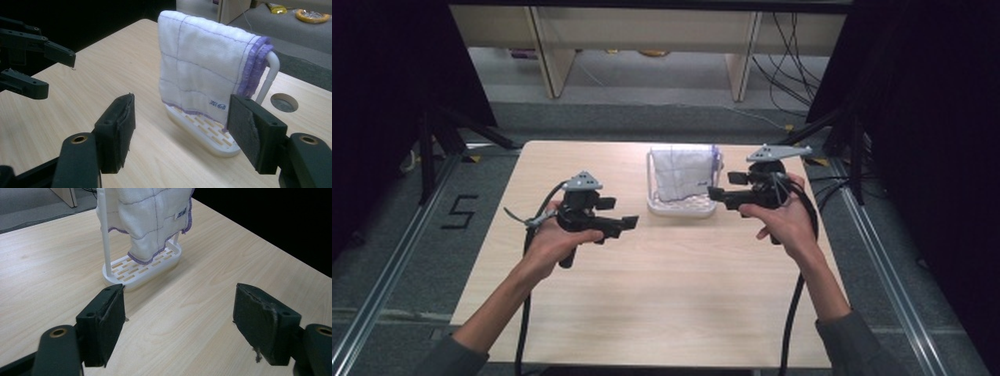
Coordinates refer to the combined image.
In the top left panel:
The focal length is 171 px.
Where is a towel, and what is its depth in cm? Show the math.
Pixel: (200, 67)
Edge pixels: (161, 55), (258, 84)
Size in pixels = √((258 − 161)² + (84 − 55)²) = 101 px
True size ≈ 12.5 cm
Depth = focal length × true size ÷ size in pixels = 171 × 12.5 ÷ 101 = 21.2 cm
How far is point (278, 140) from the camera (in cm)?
6.7
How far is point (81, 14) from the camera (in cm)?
110.0
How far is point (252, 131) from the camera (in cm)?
7.7
